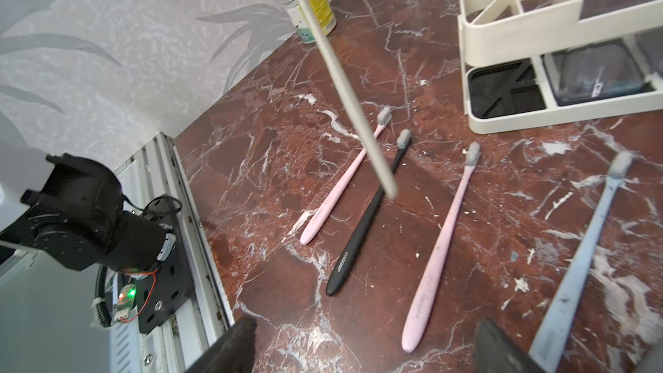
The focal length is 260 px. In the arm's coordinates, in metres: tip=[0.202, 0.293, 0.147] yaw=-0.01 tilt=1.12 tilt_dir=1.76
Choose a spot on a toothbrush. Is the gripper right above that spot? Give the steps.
Toothbrush: at (419, 313)
Going straight down, the gripper lands at: (431, 356)
Offset right in the image ≈ -0.004 m
Offset up in the image ≈ 0.027 m
Image right, in the arm's axes = (cos(yaw), sin(yaw)) = (cos(-0.01), sin(-0.01)) = (1.000, -0.010)
Image up, in the arm's axes = (-sin(yaw), cos(yaw)) = (0.010, 1.000)
Move = offset right × image right + offset up × image up = -0.004 × (1.000, -0.010) + 0.027 × (0.010, 1.000) = (-0.004, 0.027) m
Goal = tip + move = (0.202, 0.293) + (-0.004, 0.027) = (0.198, 0.320) m
Length of the move = √((-0.004)² + 0.027²) = 0.027 m
Lined up (within 0.02 m)? 0.027 ≥ 0.02, so no
